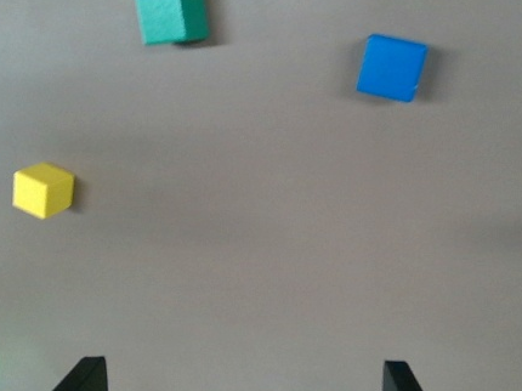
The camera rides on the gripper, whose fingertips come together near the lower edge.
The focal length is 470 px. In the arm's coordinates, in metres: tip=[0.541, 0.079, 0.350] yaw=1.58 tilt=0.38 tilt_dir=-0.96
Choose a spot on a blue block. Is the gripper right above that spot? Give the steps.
Blue block: pixel (392, 64)
Where the gripper would land: (375, 152)
Gap right in the image: about 0.016 m
Gap up in the image: about 0.089 m
Image right, in the arm's axes = (cos(yaw), sin(yaw)) = (cos(1.58), sin(1.58)) = (-0.009, 1.000)
Image up, in the arm's axes = (-sin(yaw), cos(yaw)) = (-1.000, -0.009)
Move = gap right * image right + gap up * image up = 0.016 * (-0.009, 1.000) + 0.089 * (-1.000, -0.009) = (-0.089, 0.015) m
New position = tip + move = (0.541, 0.079) + (-0.089, 0.015) = (0.452, 0.094) m
Distance to move = sqrt((-0.089)^2 + 0.015^2) = 0.090 m
Lined up (within 0.02 m)? 0.090 >= 0.02, so no
